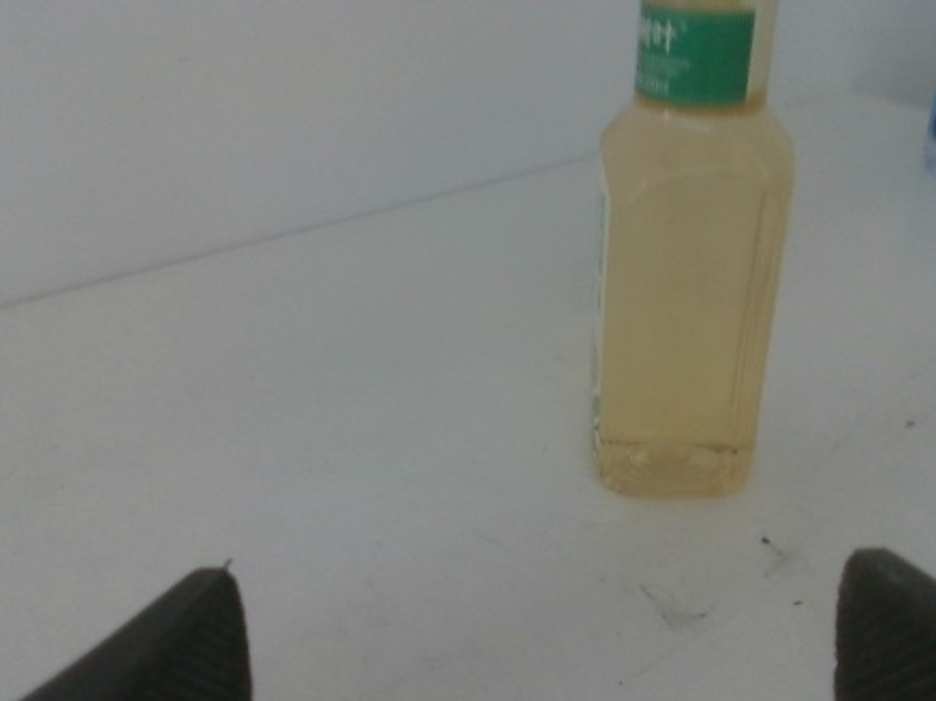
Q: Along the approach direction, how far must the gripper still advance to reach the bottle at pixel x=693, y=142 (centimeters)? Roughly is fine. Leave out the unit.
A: 19
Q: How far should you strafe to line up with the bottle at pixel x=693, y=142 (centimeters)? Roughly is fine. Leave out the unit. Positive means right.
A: 5
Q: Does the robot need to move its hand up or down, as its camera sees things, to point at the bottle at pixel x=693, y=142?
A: up
